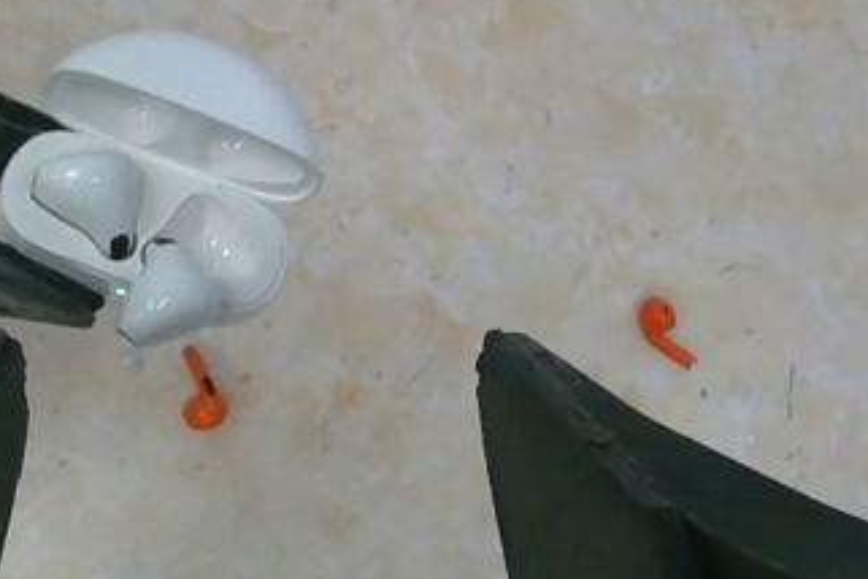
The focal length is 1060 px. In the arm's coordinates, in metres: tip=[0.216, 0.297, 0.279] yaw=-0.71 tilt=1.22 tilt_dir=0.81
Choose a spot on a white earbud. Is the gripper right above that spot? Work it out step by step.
White earbud: at (90, 190)
Where the gripper would land: (172, 494)
Error right in the picture ≈ -0.025 m
Error up in the picture ≈ 0.026 m
Picture right, in the arm's axes = (cos(yaw), sin(yaw)) = (cos(-0.71), sin(-0.71)) = (0.758, -0.652)
Picture up, in the arm's axes = (-sin(yaw), cos(yaw)) = (0.652, 0.758)
Move = error right × picture right + error up × picture up = -0.025 × (0.758, -0.652) + 0.026 × (0.652, 0.758) = (-0.002, 0.036) m
Goal = tip + move = (0.216, 0.297) + (-0.002, 0.036) = (0.214, 0.333) m
Length of the move = √((-0.002)² + 0.036²) = 0.036 m
Lined up (within 0.02 m)? 0.036 ≥ 0.02, so no
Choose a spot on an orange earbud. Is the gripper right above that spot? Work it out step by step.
Orange earbud: at (655, 317)
Where the gripper would land: (172, 494)
Error right in the picture ≈ 0.193 m
Error up in the picture ≈ 0.070 m
Picture right, in the arm's axes = (cos(yaw), sin(yaw)) = (cos(-0.71), sin(-0.71)) = (0.758, -0.652)
Picture up, in the arm's axes = (-sin(yaw), cos(yaw)) = (0.652, 0.758)
Move = error right × picture right + error up × picture up = 0.193 × (0.758, -0.652) + 0.070 × (0.652, 0.758) = (0.192, -0.073) m
Goal = tip + move = (0.216, 0.297) + (0.192, -0.073) = (0.408, 0.224) m
Length of the move = √(0.192² + (-0.073)²) = 0.205 m
Lined up (within 0.02 m)? 0.205 ≥ 0.02, so no
